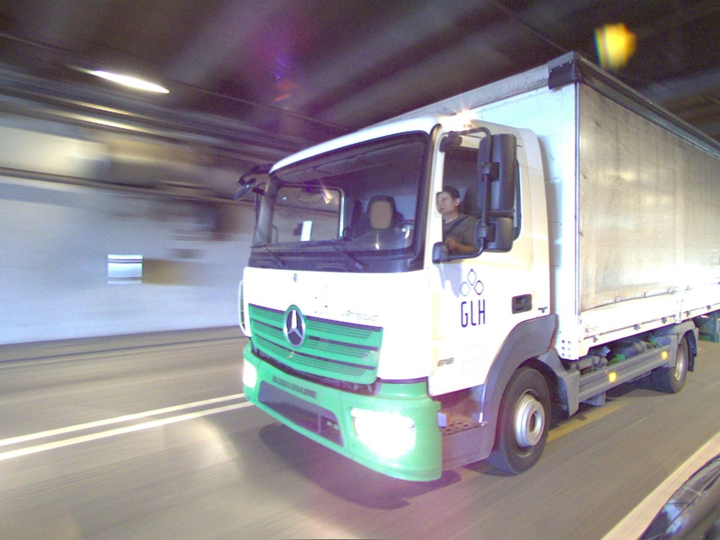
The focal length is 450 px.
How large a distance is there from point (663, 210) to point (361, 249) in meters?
3.45

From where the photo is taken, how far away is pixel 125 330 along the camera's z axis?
872cm

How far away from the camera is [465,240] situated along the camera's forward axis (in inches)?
128

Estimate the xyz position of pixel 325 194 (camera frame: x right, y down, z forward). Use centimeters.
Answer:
(-37, -78, 475)

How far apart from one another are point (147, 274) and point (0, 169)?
9.88 feet

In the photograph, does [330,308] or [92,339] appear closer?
[330,308]

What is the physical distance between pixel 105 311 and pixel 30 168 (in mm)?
2806

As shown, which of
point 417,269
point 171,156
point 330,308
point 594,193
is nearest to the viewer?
point 417,269

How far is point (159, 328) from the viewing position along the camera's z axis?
30.1ft

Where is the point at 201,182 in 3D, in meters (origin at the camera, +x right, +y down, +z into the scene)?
(-3.29, -1.74, 9.06)

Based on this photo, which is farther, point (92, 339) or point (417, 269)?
point (92, 339)

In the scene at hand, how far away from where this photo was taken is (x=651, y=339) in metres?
5.31

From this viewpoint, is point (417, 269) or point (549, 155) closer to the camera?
point (417, 269)

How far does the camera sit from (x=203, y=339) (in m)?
8.20

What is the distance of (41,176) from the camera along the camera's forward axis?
7.53 m

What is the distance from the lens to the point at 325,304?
3.42 m

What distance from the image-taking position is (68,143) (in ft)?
26.5

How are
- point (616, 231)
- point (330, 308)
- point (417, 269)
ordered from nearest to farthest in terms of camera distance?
point (417, 269) < point (330, 308) < point (616, 231)

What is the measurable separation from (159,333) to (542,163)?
7.75m

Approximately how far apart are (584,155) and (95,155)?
27.1 ft

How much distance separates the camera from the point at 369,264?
305 centimetres

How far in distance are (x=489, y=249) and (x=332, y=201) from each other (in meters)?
2.40

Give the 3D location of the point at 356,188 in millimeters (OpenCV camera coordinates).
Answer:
(-48, -872, 4968)
